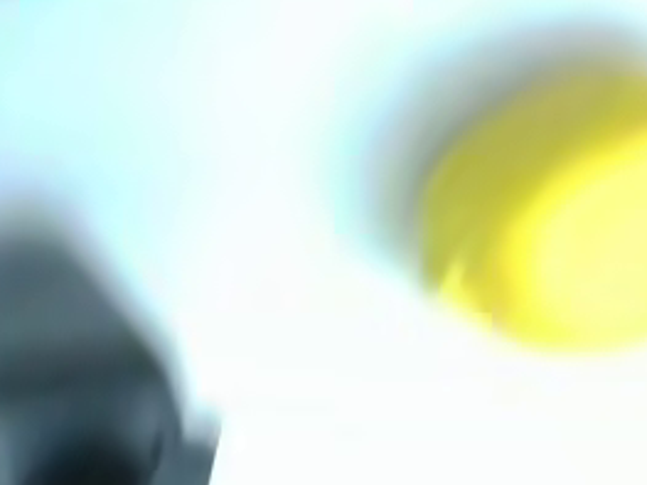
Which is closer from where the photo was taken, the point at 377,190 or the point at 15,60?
the point at 15,60

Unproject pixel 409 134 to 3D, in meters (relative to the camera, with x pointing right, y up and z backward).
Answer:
(0.021, 0.026, -0.363)

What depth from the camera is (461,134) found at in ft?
1.206

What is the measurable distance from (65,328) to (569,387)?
158mm

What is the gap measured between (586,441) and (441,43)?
11.2 centimetres

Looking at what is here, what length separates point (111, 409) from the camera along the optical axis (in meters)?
0.249

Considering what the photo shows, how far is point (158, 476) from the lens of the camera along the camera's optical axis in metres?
0.232

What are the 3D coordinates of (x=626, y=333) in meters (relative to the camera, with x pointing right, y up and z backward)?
(0.066, -0.020, -0.340)

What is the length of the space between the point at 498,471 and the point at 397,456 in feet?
0.092

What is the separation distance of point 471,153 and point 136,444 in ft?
0.475

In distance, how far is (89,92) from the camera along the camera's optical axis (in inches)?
13.24

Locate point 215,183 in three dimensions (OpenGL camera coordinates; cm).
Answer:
(-2.5, 1.4, -35.1)

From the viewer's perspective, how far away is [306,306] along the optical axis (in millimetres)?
365

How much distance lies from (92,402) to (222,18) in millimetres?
121

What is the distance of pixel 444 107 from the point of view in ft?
1.197

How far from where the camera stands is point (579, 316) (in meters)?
0.337

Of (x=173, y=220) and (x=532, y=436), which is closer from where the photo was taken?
(x=173, y=220)

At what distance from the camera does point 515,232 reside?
0.333 meters

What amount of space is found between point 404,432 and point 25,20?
0.140 meters

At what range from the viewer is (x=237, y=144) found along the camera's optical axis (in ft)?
1.149
